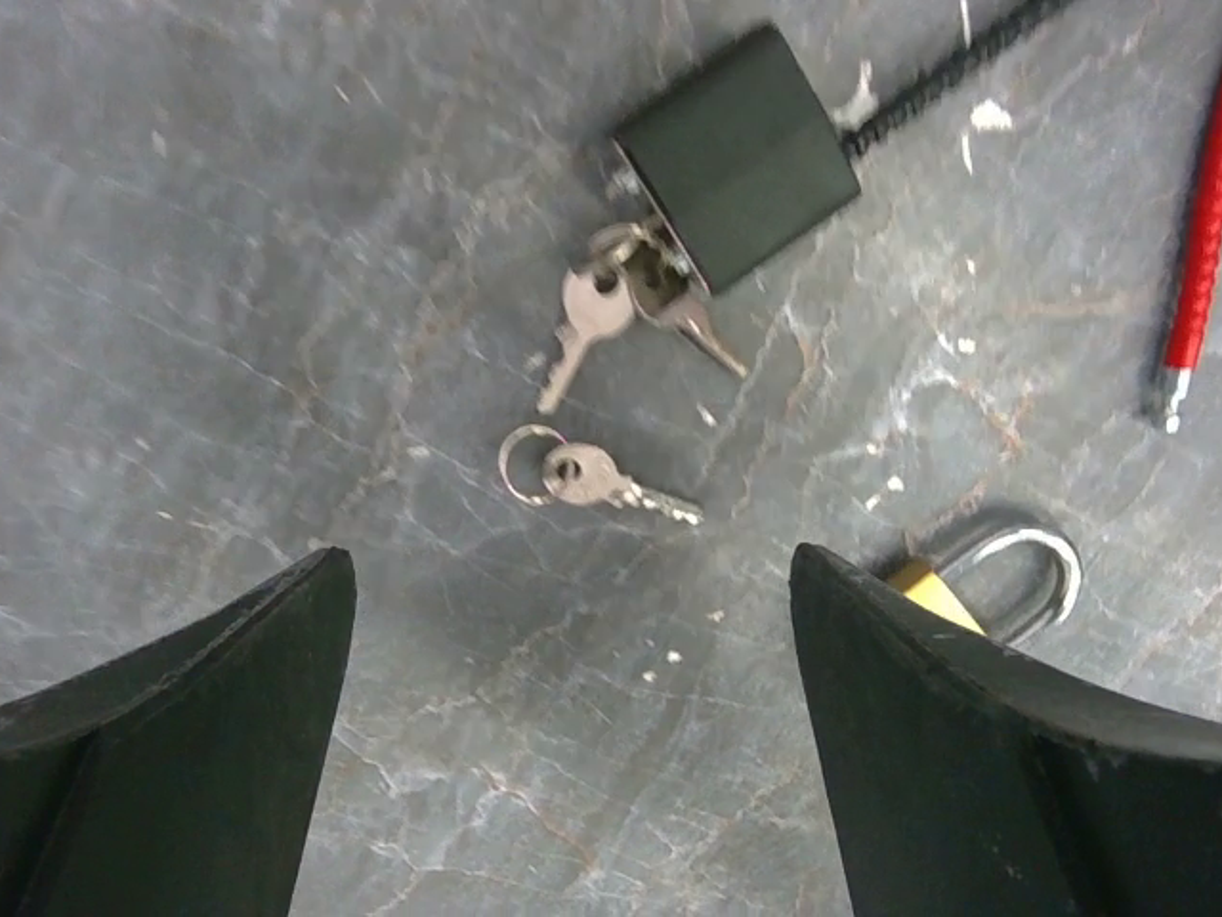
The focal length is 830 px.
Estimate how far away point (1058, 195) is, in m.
0.155
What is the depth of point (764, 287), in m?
0.159
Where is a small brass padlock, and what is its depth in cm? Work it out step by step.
Location: (997, 530)
Edges: (941, 544), (1071, 609)
Apparent size = √((1071 - 941)² + (609 - 544)²) = 145 px
Physical size ≈ 3.2 cm
Distance from the camera = focal length × physical size / apparent size = 830 × 3.2 / 145 = 18.3 cm
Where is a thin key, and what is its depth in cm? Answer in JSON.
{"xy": [598, 310], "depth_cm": 15.5}
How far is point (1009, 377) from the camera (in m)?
0.167
